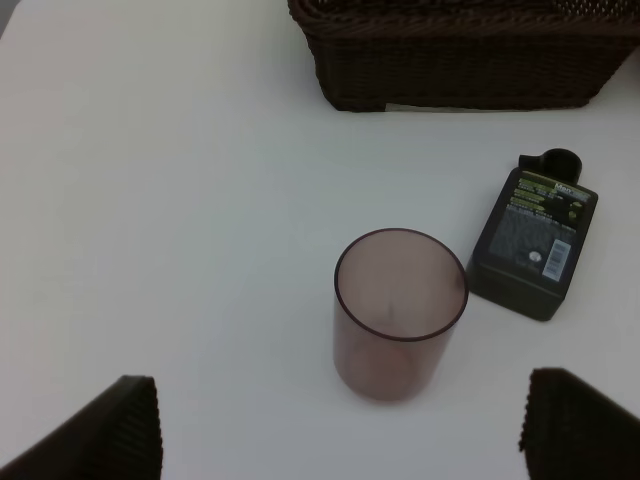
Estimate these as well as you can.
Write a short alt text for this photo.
Several household items sit on a white surface, with the dark tips of a gripper showing at the bottom corners.
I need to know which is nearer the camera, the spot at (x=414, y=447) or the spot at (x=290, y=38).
The spot at (x=414, y=447).
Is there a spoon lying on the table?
No, there is no spoon in view.
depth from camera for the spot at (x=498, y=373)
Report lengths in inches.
14.7 inches.
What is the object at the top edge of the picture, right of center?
It is a dark brown woven basket.
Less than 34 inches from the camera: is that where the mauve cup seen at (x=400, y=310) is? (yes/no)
Yes.
